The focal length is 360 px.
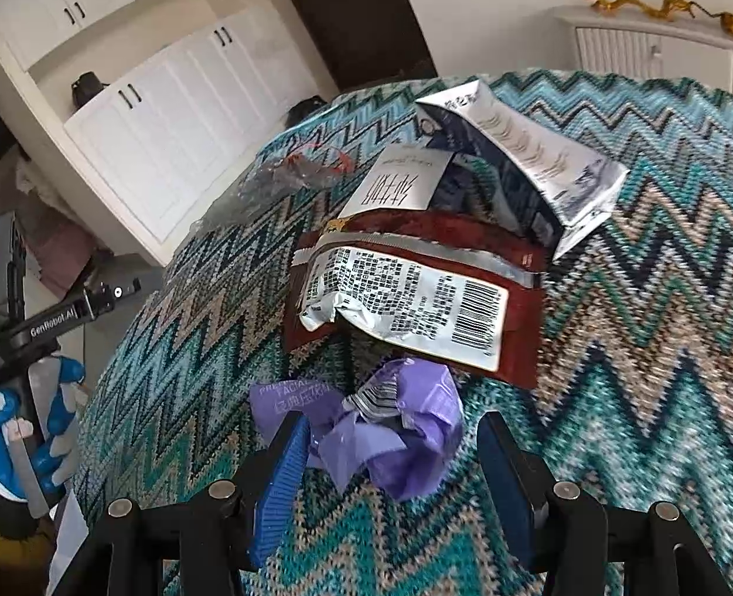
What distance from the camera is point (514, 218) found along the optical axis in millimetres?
177

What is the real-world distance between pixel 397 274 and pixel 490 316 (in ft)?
0.134

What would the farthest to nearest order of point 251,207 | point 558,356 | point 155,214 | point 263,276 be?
point 155,214 → point 251,207 → point 263,276 → point 558,356

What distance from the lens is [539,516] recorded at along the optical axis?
0.061 m

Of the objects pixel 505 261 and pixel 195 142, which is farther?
pixel 195 142

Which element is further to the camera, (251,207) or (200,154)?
(200,154)

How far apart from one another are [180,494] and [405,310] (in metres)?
0.173

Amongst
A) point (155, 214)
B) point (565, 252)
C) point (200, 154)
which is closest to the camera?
point (565, 252)

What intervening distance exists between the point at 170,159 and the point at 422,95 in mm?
1709

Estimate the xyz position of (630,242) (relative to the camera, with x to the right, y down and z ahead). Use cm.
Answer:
(13.9, -3.3, 15.4)

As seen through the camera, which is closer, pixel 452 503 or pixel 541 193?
pixel 452 503

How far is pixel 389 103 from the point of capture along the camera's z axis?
0.398m

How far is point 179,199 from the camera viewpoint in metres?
1.691

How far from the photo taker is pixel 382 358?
0.175 meters

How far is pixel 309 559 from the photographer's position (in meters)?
0.124

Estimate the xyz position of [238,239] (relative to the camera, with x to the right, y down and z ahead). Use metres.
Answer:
(-0.119, -0.056, 0.319)

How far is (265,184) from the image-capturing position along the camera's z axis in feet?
1.073

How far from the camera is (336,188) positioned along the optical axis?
30.3 centimetres

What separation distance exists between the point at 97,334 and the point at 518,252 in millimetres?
2418

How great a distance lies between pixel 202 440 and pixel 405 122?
33.8cm

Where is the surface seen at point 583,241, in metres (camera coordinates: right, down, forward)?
(0.115, -0.033, 0.167)

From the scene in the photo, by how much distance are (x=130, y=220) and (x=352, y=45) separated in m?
1.746

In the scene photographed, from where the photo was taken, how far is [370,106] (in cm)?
41.5
